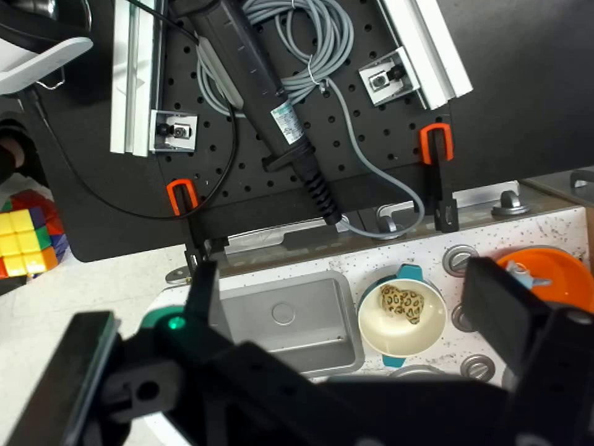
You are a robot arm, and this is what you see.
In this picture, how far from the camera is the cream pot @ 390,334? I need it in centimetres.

67.7 cm

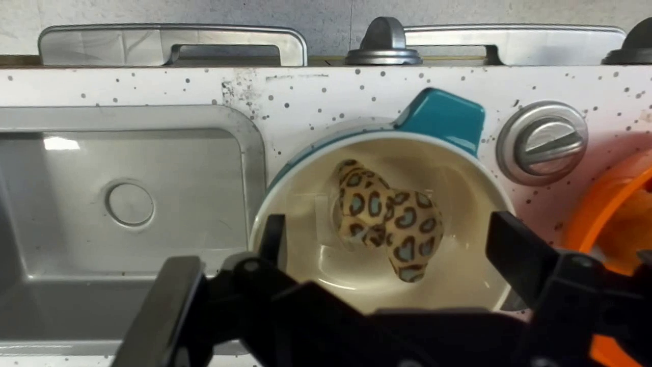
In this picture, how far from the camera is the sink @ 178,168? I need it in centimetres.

30.8 cm

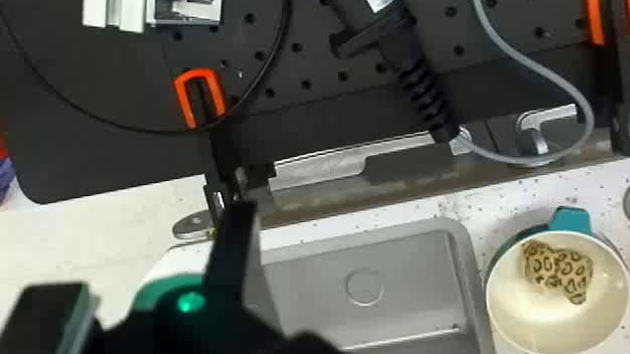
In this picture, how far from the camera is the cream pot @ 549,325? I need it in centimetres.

66.5 cm

